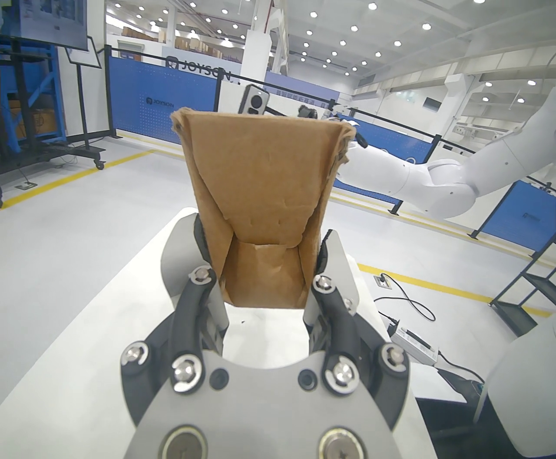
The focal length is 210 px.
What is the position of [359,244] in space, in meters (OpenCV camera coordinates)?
(0.963, 0.112, 2.110)

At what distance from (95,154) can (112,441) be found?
8.428 ft

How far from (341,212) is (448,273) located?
129.6 cm

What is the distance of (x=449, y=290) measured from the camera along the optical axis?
175.0 centimetres

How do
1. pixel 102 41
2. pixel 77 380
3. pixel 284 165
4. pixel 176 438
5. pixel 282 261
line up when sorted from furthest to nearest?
pixel 102 41 → pixel 77 380 → pixel 282 261 → pixel 284 165 → pixel 176 438

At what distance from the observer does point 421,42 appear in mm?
4249

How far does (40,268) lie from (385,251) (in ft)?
8.548

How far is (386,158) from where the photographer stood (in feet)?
1.275

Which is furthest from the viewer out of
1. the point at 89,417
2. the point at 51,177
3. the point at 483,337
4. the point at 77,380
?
the point at 51,177

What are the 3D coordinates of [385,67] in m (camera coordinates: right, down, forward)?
(3.375, -4.682, 5.547)

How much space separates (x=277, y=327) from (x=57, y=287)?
1142 mm

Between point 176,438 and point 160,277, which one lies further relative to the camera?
point 160,277

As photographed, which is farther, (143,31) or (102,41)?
(143,31)

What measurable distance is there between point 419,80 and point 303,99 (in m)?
4.408

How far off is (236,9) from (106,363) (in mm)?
6339

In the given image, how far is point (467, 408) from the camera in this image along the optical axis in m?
0.574

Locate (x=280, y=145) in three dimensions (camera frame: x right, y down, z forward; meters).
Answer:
(0.006, -0.035, 0.082)

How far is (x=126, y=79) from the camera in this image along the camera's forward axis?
2582 mm

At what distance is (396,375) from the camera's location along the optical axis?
6.2 centimetres

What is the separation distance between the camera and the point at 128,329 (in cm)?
31.9

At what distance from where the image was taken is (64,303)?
87.3 centimetres

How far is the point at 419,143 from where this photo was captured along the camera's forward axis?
2.599 m
